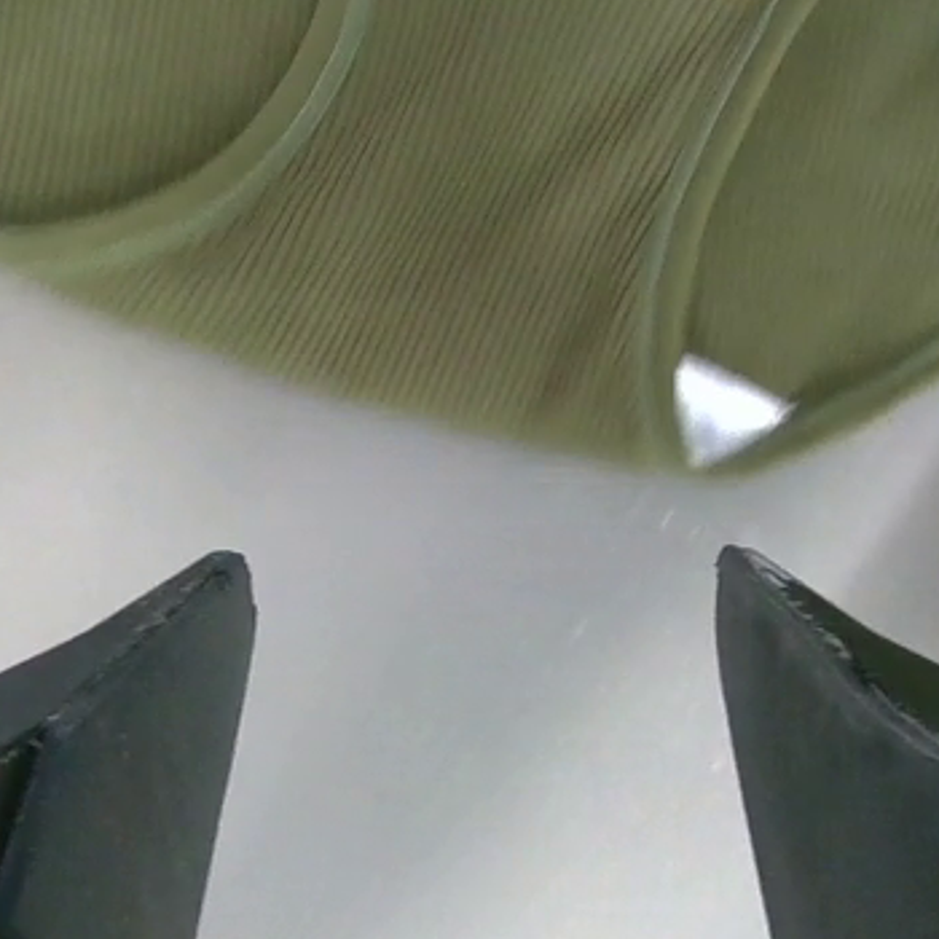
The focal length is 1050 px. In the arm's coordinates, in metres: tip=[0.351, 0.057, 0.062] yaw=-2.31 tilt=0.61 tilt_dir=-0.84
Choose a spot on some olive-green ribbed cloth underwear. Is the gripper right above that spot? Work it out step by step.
Olive-green ribbed cloth underwear: at (468, 111)
Going straight down, the gripper lands at: (464, 477)
Offset right in the picture: about 0.002 m
Offset up in the picture: about 0.065 m
Picture right, in the arm's axes = (cos(yaw), sin(yaw)) = (cos(-2.31), sin(-2.31)) = (-0.674, -0.739)
Picture up, in the arm's axes = (-sin(yaw), cos(yaw)) = (0.739, -0.674)
Move = offset right * picture right + offset up * picture up = 0.002 * (-0.674, -0.739) + 0.065 * (0.739, -0.674) = (0.047, -0.045) m
Goal = tip + move = (0.351, 0.057) + (0.047, -0.045) = (0.398, 0.012) m
Distance to move = sqrt(0.047^2 + (-0.045)^2) = 0.065 m
Lined up (within 0.02 m)? 0.065 >= 0.02, so no
